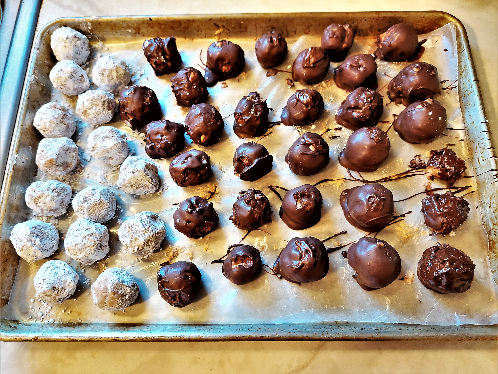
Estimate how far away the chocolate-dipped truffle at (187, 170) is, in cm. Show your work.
Endpoints: (169, 168), (211, 168)
Physical size ≈ 4.0 cm
Size in the image = 211 − 169 = 42 px
Focal length ≈ 350 px
Distance = focal length × physical size / size in the image = 350 × 4.0 / 42 = 33.3 cm
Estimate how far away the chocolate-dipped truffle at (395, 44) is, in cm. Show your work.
Endpoints: (375, 42), (418, 42)
Physical size ≈ 4.5 cm
Size in the image = 418 − 375 = 43 px
Distance = focal length × physical size / size in the image = 350 × 4.5 / 43 = 36.6 cm
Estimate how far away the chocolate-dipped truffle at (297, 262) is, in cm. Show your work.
Endpoints: (272, 265), (329, 265)
Physical size ≈ 4.8 cm
Size in the image = 329 − 272 = 57 px
Distance = focal length × physical size / size in the image = 350 × 4.8 / 57 = 29.5 cm
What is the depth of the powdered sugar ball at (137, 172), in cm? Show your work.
Endpoints: (117, 182), (158, 182)
Physical size ≈ 3.9 cm
Size in the image = 158 − 117 = 41 px
Distance = focal length × physical size / size in the image = 350 × 3.9 / 41 = 33.3 cm
